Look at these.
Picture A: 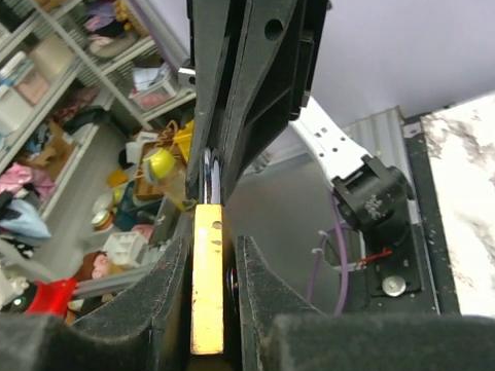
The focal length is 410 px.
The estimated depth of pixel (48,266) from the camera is 7 ft.
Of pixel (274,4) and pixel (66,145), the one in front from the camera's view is pixel (274,4).
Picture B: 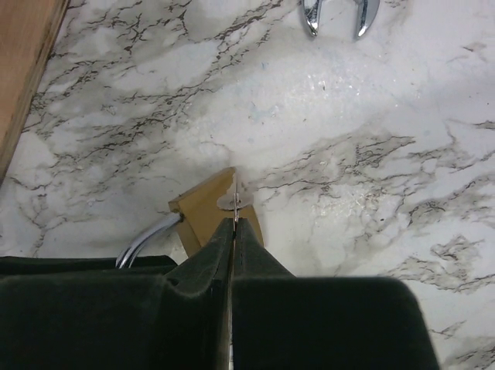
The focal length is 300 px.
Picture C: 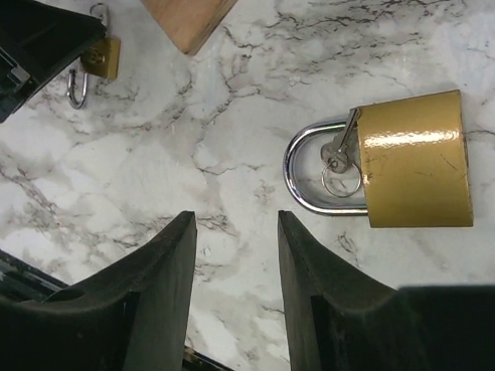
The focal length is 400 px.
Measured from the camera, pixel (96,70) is 1 ft away.
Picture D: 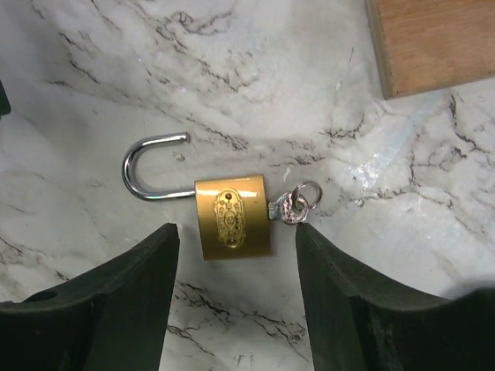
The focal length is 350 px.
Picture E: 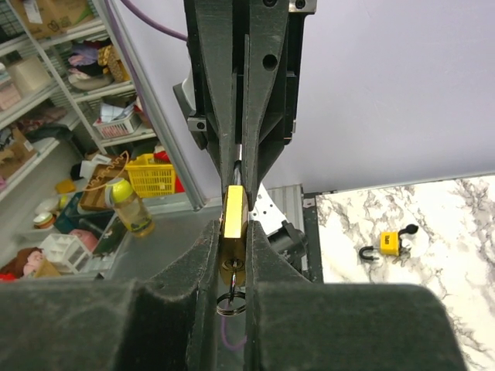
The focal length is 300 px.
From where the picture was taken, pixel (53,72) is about 7 ft away.
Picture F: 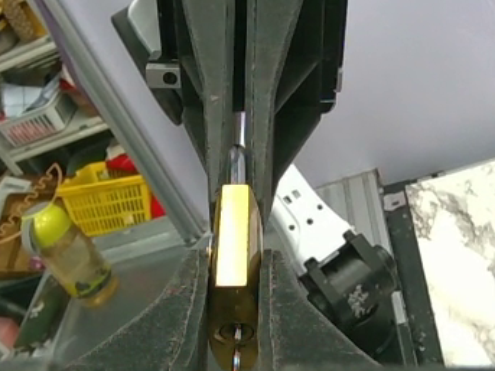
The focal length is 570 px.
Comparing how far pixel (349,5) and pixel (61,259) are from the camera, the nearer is pixel (349,5).
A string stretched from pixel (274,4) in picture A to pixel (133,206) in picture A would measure 7 ft.
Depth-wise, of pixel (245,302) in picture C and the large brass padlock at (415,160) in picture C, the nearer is the large brass padlock at (415,160) in picture C.
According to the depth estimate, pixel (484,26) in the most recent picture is 2 ft from the camera.
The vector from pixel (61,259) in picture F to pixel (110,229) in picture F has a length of 4 ft.
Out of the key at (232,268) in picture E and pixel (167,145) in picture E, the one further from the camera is pixel (167,145) in picture E.
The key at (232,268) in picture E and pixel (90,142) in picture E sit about 9 ft from each other.
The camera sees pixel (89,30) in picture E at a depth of 6 ft.
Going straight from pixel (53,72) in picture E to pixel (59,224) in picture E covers 3 ft.
